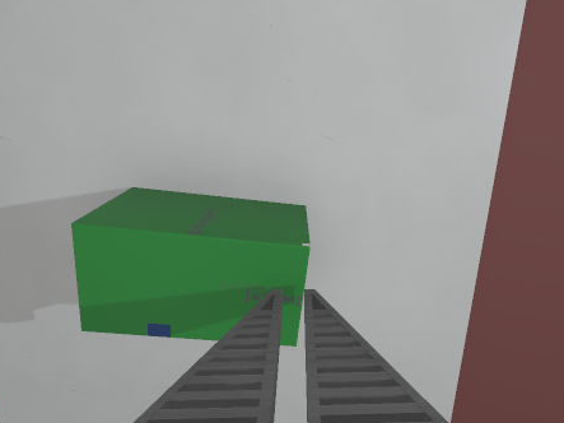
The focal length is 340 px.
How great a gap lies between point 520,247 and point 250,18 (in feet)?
0.671

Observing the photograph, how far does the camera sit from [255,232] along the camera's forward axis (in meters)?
0.154

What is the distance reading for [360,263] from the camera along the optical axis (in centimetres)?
20.9

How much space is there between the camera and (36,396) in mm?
250

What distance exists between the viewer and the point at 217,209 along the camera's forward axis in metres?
0.177

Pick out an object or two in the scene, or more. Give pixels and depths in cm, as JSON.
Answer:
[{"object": "box", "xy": [187, 264], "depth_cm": 14.9}]

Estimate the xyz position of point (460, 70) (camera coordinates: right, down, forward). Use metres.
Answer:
(0.094, -0.073, 0.171)

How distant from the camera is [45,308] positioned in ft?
0.742

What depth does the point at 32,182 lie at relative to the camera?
20.0 cm

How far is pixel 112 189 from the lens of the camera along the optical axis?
19.9 centimetres

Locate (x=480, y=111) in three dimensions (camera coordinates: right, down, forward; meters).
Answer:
(0.108, -0.054, 0.177)

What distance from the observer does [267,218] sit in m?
0.172
